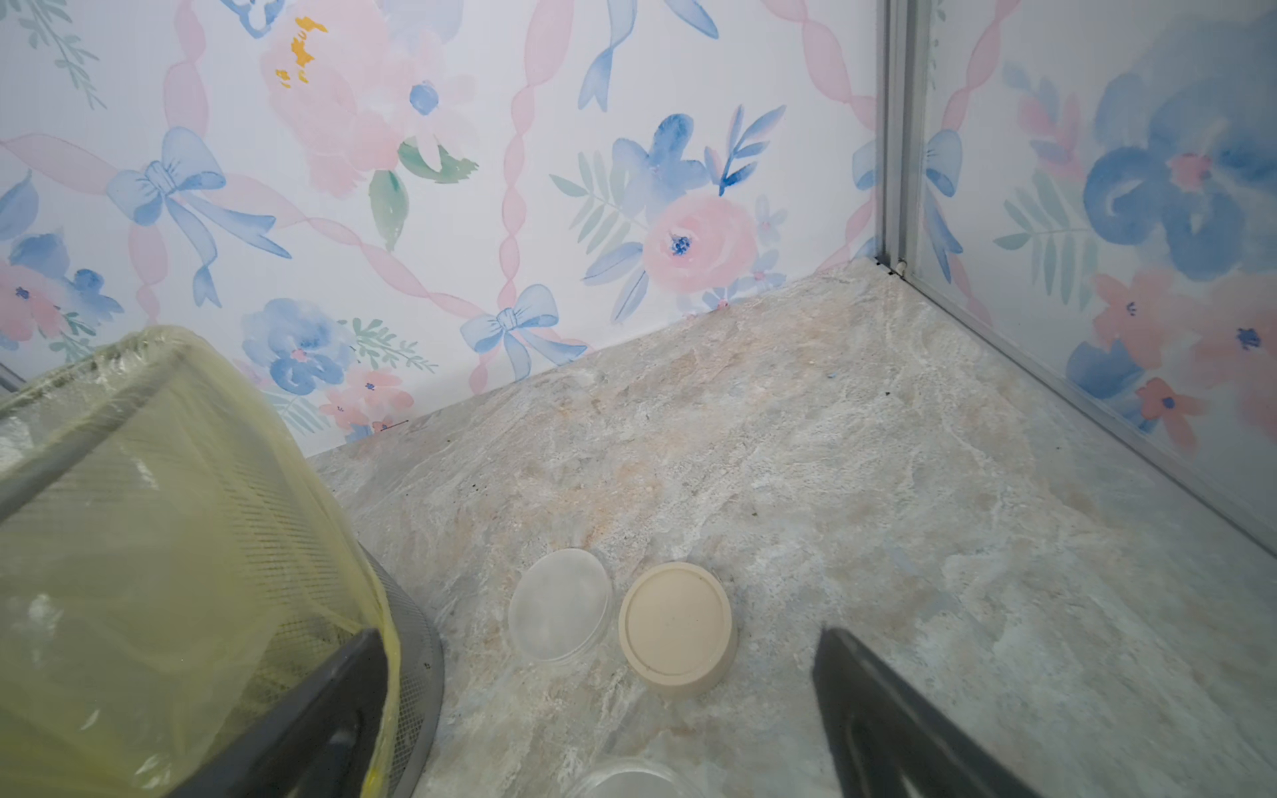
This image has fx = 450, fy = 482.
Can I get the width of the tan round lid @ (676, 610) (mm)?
77 mm
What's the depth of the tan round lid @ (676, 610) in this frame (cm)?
31.2 cm
